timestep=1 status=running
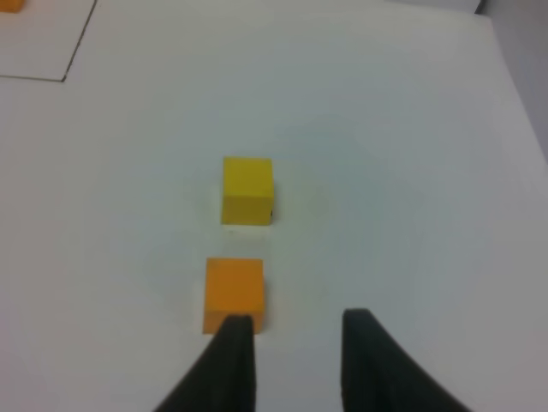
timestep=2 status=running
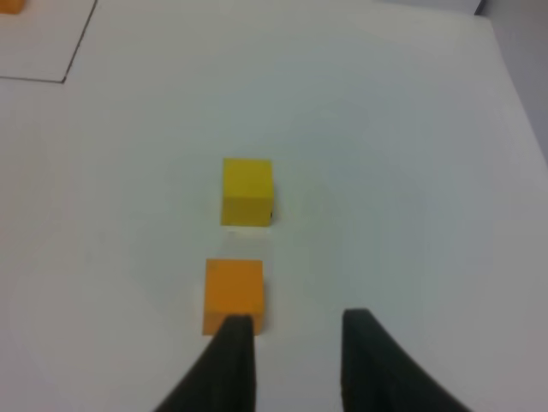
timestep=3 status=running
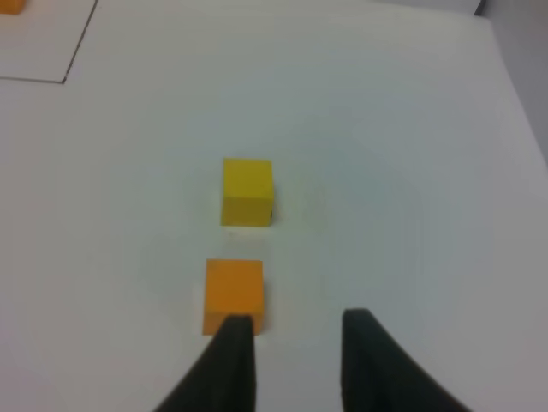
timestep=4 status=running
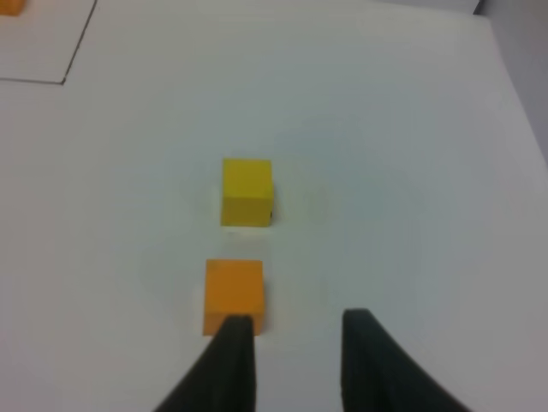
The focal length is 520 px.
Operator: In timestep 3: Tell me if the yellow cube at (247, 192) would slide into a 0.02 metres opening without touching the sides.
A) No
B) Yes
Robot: A)
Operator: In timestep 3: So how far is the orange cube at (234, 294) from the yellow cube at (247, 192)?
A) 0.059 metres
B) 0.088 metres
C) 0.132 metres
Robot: B)
